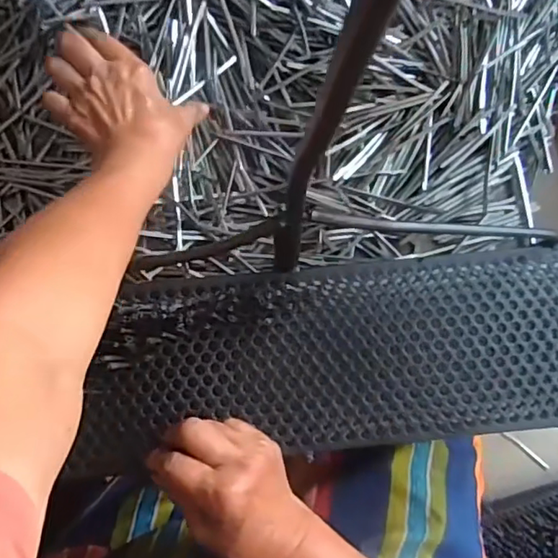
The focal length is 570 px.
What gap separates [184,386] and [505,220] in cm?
33.8

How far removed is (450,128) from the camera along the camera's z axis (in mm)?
533

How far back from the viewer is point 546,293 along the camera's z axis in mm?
453

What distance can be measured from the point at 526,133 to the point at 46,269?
1.487 ft

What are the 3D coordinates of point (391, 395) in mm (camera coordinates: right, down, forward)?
(90, 92, 443)

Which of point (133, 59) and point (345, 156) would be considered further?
point (345, 156)

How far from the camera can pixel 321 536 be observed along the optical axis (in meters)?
0.413

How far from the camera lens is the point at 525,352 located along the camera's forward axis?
1.460 ft

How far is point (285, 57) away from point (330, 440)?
1.166ft

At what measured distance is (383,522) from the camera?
1.626ft

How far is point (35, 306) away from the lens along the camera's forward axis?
0.898ft

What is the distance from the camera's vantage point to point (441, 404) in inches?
17.27

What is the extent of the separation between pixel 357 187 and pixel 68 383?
13.46 inches

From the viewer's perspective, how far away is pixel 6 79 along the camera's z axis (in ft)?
1.816

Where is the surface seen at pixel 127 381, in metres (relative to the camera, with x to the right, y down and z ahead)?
(-0.116, 0.079, 0.441)

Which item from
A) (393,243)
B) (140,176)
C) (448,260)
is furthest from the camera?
(393,243)

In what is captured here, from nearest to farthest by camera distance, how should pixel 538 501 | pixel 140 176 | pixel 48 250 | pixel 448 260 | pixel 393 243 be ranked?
pixel 48 250, pixel 140 176, pixel 448 260, pixel 393 243, pixel 538 501

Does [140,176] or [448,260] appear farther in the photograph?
[448,260]

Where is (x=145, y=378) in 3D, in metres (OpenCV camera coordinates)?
(-0.102, 0.077, 0.441)

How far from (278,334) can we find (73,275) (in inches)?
7.35

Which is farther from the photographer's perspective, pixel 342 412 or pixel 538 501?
pixel 538 501

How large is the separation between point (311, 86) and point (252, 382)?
0.297 metres

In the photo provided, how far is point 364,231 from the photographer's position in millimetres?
529
